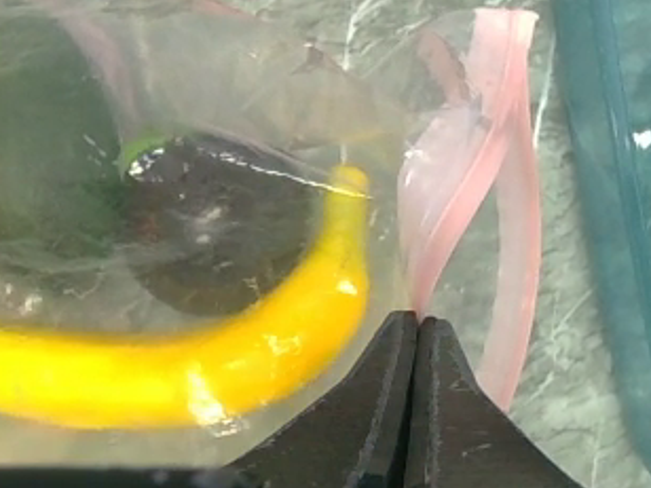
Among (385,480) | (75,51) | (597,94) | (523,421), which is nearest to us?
(385,480)

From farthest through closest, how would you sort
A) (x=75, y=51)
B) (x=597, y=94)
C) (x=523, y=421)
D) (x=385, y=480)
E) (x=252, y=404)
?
1. (x=523, y=421)
2. (x=597, y=94)
3. (x=75, y=51)
4. (x=252, y=404)
5. (x=385, y=480)

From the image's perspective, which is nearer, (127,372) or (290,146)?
(127,372)

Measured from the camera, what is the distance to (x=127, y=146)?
29.2cm

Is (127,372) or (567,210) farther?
(567,210)

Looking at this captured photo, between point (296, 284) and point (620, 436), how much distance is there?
0.229 metres

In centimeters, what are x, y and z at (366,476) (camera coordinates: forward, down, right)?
(7.9, 2.2, 0.4)

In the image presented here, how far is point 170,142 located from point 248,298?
0.196 ft

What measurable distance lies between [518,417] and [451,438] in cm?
32.3

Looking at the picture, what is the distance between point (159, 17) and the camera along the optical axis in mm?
336

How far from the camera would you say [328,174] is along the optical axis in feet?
0.957

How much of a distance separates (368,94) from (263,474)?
0.307m

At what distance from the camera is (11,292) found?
28.3cm

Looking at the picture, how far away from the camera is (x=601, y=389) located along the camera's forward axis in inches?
16.27

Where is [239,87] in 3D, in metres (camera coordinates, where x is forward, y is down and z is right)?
(0.334, -0.061, -0.032)

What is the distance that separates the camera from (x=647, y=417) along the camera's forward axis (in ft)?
1.259

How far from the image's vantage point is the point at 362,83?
37.7 centimetres

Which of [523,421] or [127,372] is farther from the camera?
[523,421]

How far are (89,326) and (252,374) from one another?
57 mm

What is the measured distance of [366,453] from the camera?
0.282 feet

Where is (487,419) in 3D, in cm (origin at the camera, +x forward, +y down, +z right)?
(9.4, 2.0, 1.9)

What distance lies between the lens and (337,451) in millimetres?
86

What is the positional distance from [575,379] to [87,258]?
246 mm
